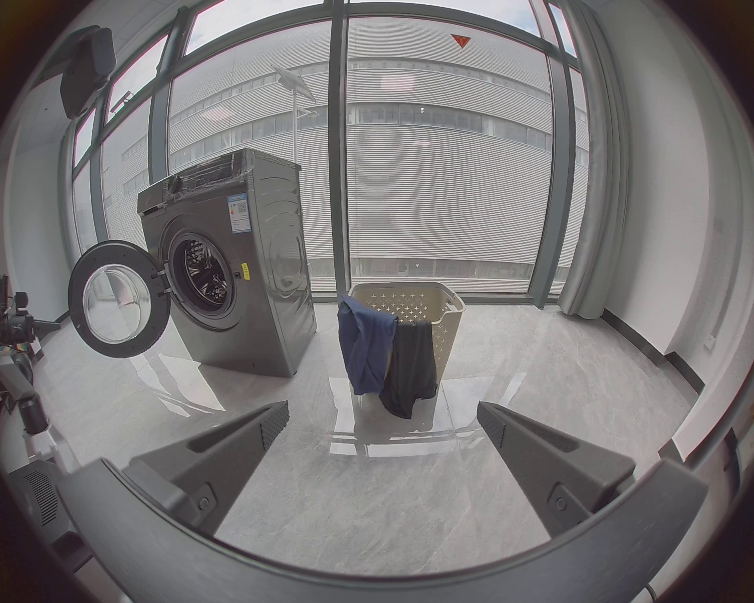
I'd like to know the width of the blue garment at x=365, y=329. 146 mm
